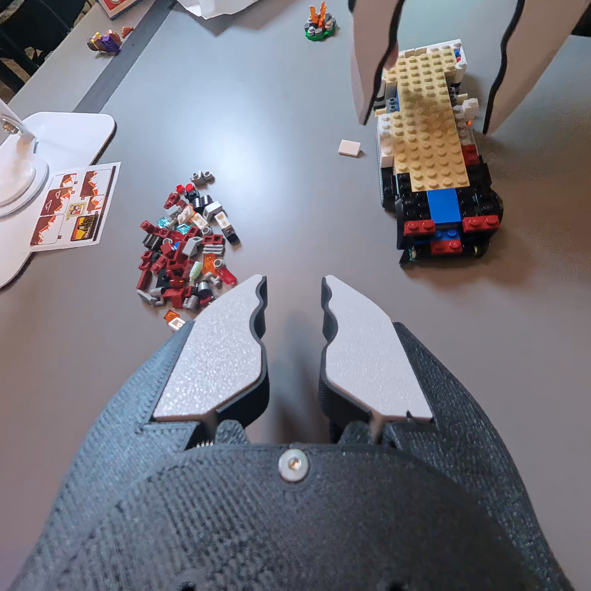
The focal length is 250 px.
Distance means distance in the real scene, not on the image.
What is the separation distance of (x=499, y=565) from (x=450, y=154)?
0.628ft

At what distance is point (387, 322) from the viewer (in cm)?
9.4

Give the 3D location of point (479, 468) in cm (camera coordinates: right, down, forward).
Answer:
(4.0, 3.7, 5.3)

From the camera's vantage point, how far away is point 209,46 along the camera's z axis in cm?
29.9

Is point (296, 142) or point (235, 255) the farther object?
point (296, 142)

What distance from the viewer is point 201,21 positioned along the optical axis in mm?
323

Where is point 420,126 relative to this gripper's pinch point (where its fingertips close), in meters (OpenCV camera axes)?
(0.086, -0.106, 0.025)

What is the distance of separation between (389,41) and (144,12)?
457 millimetres

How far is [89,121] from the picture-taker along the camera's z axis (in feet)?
0.957

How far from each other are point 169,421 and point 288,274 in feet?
0.418

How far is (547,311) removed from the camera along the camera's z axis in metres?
0.137

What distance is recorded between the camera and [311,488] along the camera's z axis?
47 mm

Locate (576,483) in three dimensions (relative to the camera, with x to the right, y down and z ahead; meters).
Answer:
(0.127, 0.085, 0.112)

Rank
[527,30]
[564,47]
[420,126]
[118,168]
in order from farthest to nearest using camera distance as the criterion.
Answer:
[118,168] → [564,47] → [420,126] → [527,30]

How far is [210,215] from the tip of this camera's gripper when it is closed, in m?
0.108

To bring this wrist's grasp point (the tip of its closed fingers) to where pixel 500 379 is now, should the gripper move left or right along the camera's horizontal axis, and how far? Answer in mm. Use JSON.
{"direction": "right", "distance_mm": 109}

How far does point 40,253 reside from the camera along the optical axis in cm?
23.8

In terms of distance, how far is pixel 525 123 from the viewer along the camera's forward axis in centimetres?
17.7

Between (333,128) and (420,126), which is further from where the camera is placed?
(333,128)

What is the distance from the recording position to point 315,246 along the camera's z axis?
0.592ft

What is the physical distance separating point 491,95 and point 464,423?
0.174 m

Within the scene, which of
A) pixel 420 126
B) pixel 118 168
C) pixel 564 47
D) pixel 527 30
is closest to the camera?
pixel 527 30

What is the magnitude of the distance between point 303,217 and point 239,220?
5.3 centimetres

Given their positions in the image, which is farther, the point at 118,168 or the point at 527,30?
the point at 118,168

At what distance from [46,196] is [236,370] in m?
0.328

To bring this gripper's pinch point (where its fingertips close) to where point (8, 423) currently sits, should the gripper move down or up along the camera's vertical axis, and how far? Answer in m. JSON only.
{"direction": "down", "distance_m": 0.103}

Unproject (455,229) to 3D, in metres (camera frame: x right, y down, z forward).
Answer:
(0.096, -0.039, 0.148)
